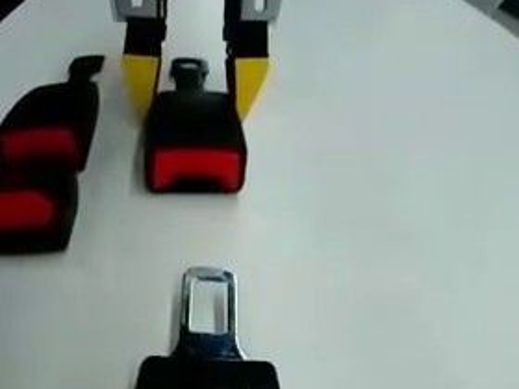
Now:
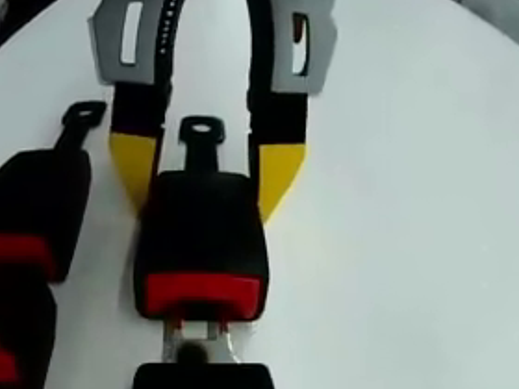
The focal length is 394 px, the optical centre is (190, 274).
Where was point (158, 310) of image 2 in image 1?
[163, 184]
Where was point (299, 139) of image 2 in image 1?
[263, 55]
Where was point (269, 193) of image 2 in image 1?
[244, 97]
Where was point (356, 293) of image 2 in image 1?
[322, 177]
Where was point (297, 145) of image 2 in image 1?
[262, 59]
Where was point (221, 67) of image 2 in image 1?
[201, 28]
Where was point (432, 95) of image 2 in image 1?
[391, 48]
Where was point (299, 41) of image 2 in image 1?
out of view
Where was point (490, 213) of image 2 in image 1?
[441, 133]
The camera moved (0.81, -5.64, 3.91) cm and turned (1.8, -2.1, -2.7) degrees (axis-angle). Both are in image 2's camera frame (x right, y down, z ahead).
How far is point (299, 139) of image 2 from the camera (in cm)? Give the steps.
In image 1: (263, 55)
Lens distortion: too large to triangulate
Estimated depth ~ 16.5 cm
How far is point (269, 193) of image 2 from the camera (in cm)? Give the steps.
In image 1: (244, 97)
Lens distortion: too large to triangulate
Estimated depth ~ 18.0 cm
